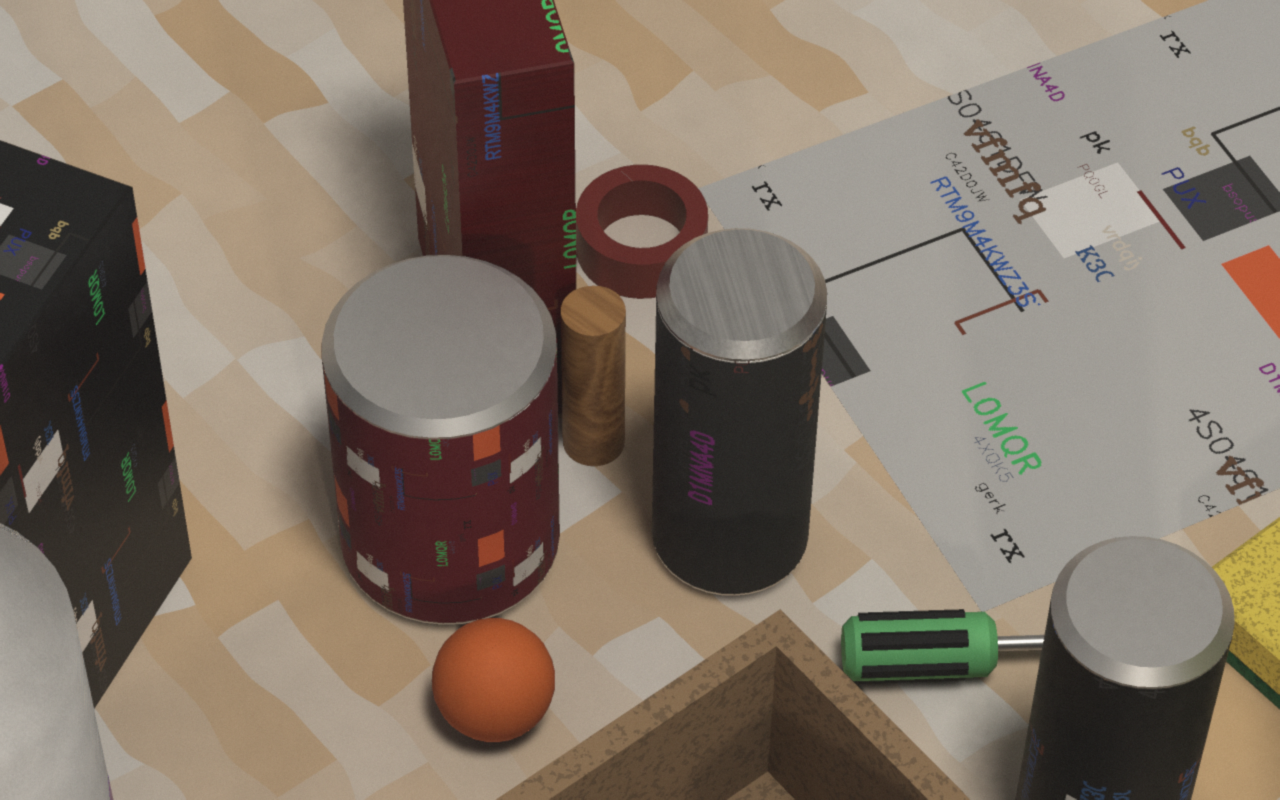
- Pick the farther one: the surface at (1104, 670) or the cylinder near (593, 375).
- The cylinder near (593, 375).
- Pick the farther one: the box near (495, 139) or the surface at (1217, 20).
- The surface at (1217, 20).
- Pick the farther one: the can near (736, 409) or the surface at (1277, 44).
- The surface at (1277, 44).
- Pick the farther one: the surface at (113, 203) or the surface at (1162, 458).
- The surface at (1162, 458).
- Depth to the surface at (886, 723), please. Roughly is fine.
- 1047 mm.
